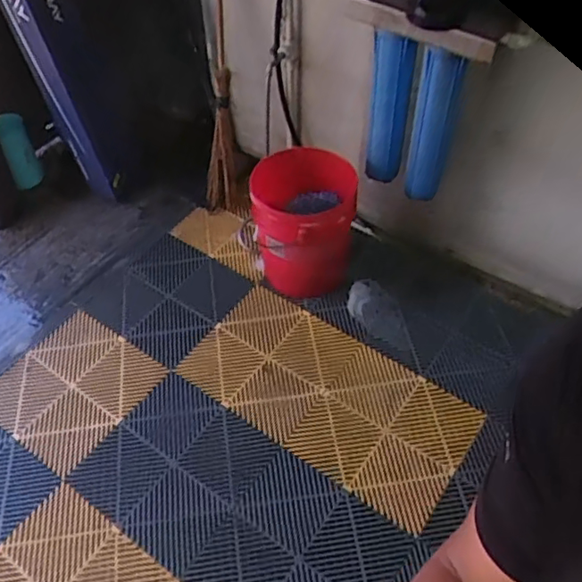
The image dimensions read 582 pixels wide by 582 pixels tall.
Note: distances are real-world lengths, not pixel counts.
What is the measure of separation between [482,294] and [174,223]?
1067mm

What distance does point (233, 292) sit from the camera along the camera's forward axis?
1912mm

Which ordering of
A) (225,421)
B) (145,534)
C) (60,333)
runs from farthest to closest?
(60,333), (225,421), (145,534)

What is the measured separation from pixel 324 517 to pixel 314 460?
14.4 centimetres

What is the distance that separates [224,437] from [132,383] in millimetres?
318

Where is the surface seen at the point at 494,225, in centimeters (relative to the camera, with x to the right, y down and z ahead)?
(61.7, -19.8, 180.1)

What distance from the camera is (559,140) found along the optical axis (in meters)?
1.574

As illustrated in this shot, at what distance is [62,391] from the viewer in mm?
1667

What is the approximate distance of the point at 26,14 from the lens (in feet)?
5.967

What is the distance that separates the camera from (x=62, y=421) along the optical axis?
161.2 cm

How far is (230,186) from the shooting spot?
1.967 metres

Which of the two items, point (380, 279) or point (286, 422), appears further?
point (380, 279)

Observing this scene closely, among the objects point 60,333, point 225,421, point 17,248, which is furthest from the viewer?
point 17,248

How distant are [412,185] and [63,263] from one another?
117.7 cm

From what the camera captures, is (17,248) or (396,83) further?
(17,248)

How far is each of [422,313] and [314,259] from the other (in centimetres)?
39.4

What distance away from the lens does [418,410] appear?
1.648 m

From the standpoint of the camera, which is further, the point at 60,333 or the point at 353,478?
the point at 60,333

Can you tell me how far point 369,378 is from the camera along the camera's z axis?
1689 mm

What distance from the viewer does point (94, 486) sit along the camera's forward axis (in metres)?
1.489

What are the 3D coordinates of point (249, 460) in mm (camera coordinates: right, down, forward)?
(-107, 436, 1535)

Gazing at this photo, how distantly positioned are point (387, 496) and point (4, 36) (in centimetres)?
194.5

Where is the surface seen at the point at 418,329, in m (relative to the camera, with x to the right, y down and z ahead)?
(0.388, 0.119, 1.819)
